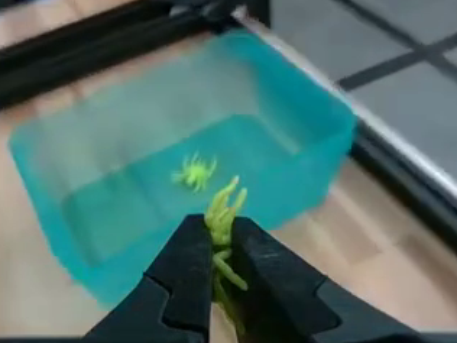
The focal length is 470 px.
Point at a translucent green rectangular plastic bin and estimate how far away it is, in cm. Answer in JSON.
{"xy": [226, 103], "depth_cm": 37.6}
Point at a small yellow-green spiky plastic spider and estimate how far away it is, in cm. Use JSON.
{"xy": [194, 174], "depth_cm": 33.3}
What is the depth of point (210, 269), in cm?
7.8
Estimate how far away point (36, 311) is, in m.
0.281
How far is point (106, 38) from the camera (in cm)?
44.9
